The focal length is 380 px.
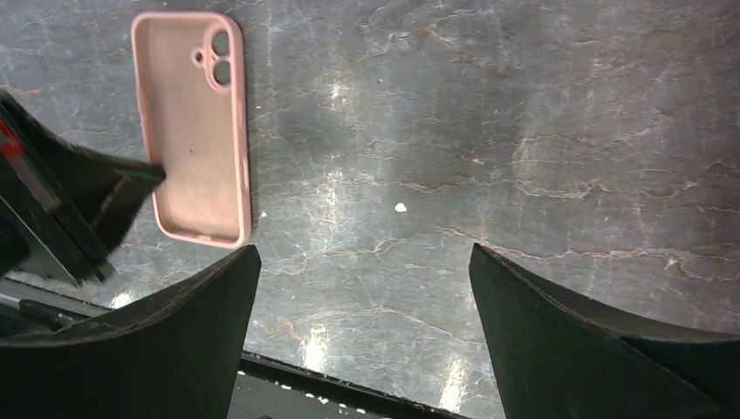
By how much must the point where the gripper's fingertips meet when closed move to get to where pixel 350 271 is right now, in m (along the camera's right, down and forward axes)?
(-0.011, 0.025, 0.116)

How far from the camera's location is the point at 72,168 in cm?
19.5

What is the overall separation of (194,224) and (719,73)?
329 mm

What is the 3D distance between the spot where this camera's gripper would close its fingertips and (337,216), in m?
0.11

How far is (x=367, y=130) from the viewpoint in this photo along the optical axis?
233 mm

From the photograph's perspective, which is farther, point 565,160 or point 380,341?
point 380,341

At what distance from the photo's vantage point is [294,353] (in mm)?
301

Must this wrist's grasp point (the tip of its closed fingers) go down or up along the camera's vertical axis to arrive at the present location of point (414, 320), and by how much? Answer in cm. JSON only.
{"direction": "down", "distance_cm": 6.0}

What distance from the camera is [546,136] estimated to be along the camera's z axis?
0.688 ft

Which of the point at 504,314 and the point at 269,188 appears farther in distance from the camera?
the point at 269,188

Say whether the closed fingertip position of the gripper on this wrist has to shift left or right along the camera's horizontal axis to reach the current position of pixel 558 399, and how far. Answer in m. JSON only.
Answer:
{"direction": "right", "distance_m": 0.043}

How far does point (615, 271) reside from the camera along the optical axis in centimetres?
22.2

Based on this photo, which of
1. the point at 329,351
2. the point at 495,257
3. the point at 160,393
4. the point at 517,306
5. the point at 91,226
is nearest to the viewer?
the point at 160,393

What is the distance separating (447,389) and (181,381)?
0.23 metres

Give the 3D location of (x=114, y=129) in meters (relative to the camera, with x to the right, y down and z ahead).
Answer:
(-0.189, -0.060, 0.277)

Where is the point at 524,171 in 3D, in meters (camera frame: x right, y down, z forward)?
(0.090, -0.023, 0.218)

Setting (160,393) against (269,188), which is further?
(269,188)

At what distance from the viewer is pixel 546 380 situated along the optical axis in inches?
3.40

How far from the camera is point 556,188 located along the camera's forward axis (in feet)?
0.71

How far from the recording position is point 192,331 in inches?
3.63

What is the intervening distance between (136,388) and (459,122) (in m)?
0.20

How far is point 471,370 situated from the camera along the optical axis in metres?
0.27

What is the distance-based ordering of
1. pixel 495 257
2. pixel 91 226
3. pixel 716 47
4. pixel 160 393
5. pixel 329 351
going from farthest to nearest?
pixel 329 351 > pixel 91 226 > pixel 716 47 > pixel 495 257 > pixel 160 393

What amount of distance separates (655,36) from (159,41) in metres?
0.29

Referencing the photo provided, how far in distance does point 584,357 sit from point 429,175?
0.17m

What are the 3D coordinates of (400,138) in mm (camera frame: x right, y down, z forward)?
(19, -44, 229)

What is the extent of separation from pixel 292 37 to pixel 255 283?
6.15 inches
